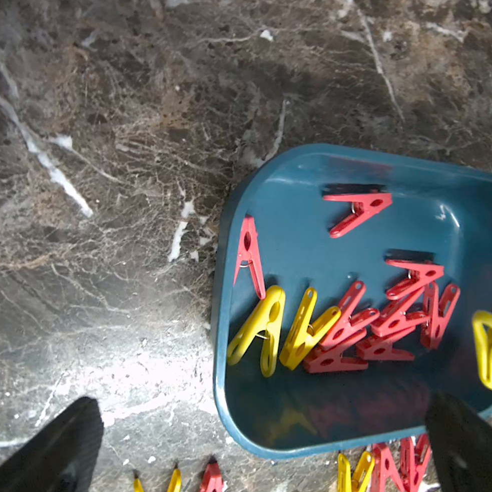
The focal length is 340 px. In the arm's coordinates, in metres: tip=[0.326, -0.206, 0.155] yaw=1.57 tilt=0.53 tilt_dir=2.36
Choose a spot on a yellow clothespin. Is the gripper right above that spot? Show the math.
Yellow clothespin: at (266, 316)
Spot straight below the gripper: (179, 280)
Gap right in the picture ≈ 0.054 m
Gap up in the picture ≈ -0.025 m
Picture right, in the arm's axes = (cos(yaw), sin(yaw)) = (cos(1.57), sin(1.57)) = (0.001, 1.000)
Picture up, in the arm's axes = (-sin(yaw), cos(yaw)) = (-1.000, 0.001)
Move = gap right × picture right + gap up × picture up = 0.054 × (0.001, 1.000) + (-0.025) × (-1.000, 0.001) = (0.025, 0.054) m
New position = tip + move = (0.326, -0.206) + (0.025, 0.054) = (0.351, -0.152) m
Distance to move = √(0.025² + 0.054²) = 0.060 m
Lined up (within 0.02 m)? 0.060 ≥ 0.02, so no
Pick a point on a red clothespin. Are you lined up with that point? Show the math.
Red clothespin: at (250, 255)
Spot straight below the gripper: (179, 280)
Gap right in the picture ≈ 0.043 m
Gap up in the picture ≈ 0.015 m
Picture right, in the arm's axes = (cos(yaw), sin(yaw)) = (cos(1.57), sin(1.57)) = (0.001, 1.000)
Picture up, in the arm's axes = (-sin(yaw), cos(yaw)) = (-1.000, 0.001)
Move = gap right × picture right + gap up × picture up = 0.043 × (0.001, 1.000) + 0.015 × (-1.000, 0.001) = (-0.015, 0.043) m
New position = tip + move = (0.326, -0.206) + (-0.015, 0.043) = (0.311, -0.163) m
Distance to move = √((-0.015)² + 0.043²) = 0.046 m
Lined up (within 0.02 m)? 0.046 ≥ 0.02, so no
